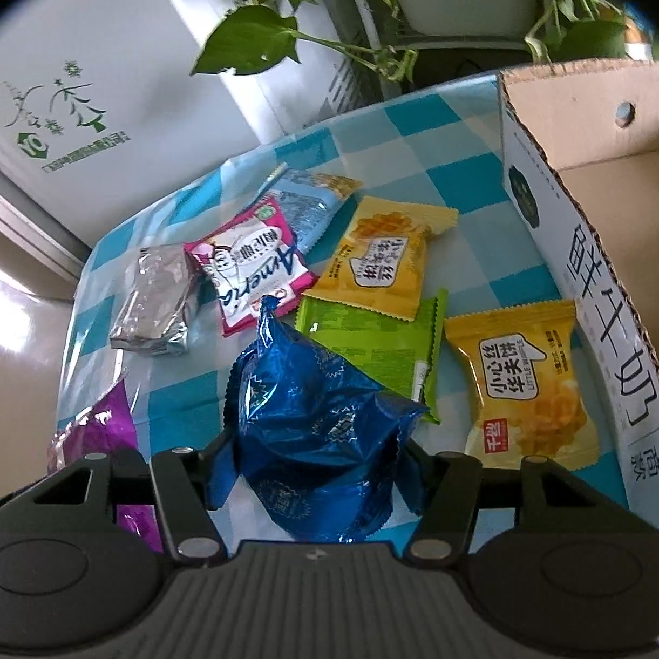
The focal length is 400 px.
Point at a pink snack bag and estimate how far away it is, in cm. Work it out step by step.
Position in the image: (251, 257)
Edges: (214, 287), (296, 244)
Apparent size = √((296 - 214)² + (287 - 244)²) = 93 px
True size ≈ 5.8 cm
Distance from the camera = focal length · true size / apparent size = 400 · 5.8 / 93 = 24.9 cm
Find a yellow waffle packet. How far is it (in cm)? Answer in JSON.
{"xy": [377, 264], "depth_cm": 21.1}
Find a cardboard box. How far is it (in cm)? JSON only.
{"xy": [623, 198], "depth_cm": 18.5}
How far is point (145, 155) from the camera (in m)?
0.399
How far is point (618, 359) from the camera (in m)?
0.128
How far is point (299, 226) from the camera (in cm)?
25.7
